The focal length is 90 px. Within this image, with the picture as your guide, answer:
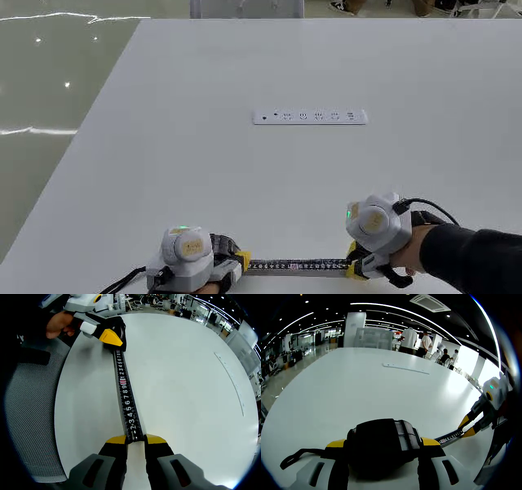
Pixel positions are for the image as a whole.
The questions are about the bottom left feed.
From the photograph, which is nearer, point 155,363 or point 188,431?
point 188,431

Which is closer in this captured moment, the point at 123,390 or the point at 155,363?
the point at 123,390

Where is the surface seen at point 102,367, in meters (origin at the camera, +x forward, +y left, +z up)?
(0.182, 0.071, 0.061)

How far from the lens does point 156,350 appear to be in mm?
200

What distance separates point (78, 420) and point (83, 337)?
332 millimetres

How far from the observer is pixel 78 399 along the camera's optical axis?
15.4 cm

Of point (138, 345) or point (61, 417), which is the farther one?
point (138, 345)

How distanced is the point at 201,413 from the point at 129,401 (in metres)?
0.15

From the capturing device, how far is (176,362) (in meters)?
0.18

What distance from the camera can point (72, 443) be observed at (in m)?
0.12

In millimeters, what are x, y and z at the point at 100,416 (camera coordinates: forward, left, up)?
(140, 58, -38)

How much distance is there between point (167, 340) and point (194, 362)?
4.27 inches

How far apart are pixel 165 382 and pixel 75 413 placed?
19.1 cm

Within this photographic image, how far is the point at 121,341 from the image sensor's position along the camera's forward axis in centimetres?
17.0

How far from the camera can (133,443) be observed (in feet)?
0.39

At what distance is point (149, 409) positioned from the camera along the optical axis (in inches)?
5.63

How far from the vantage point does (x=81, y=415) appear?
140 mm
